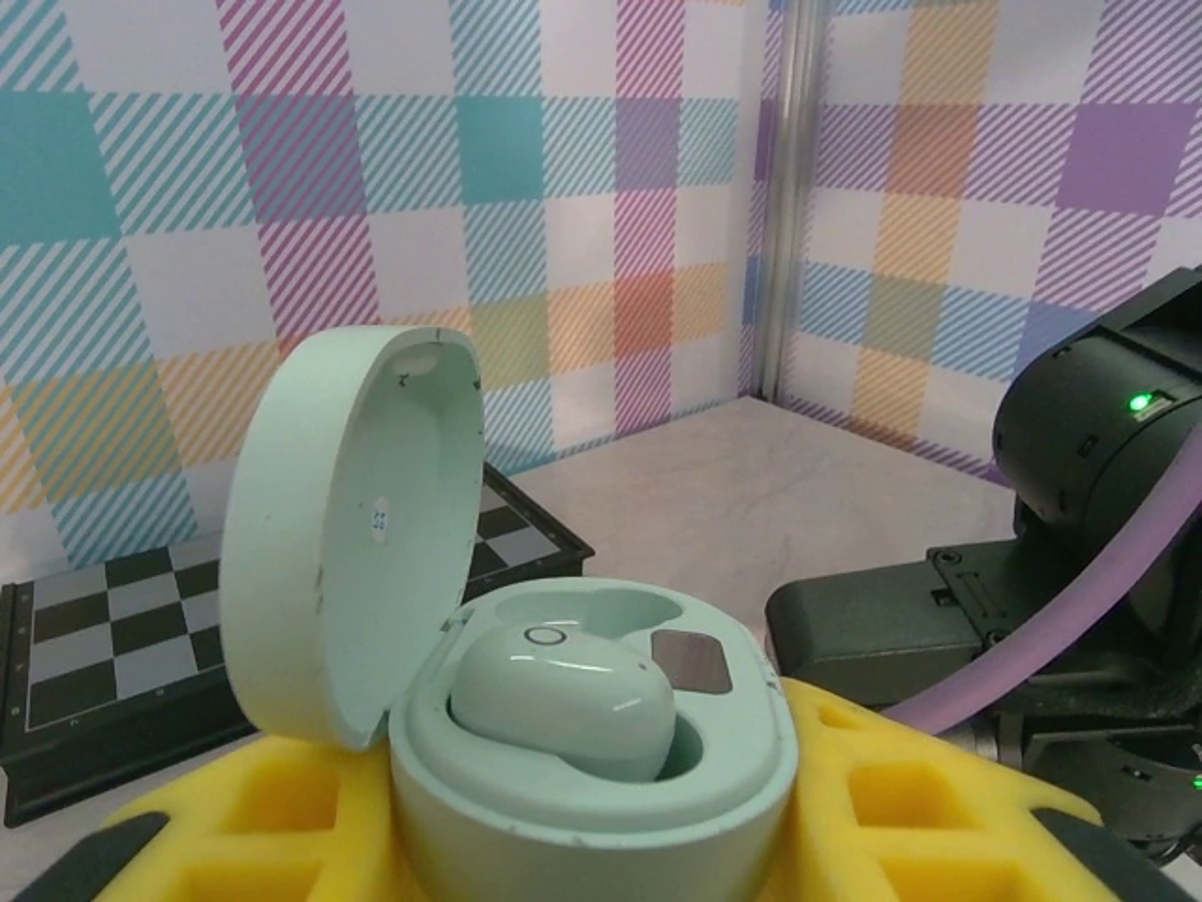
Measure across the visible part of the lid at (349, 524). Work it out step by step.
Physical size: about 3.5 cm
Edge pixels: (314, 740), (383, 327)
Apparent size = sqrt((383 - 314)^2 + (740 - 327)^2) = 419 px
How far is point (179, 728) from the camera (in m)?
0.40
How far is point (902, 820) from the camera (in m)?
0.07
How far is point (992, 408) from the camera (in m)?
0.78
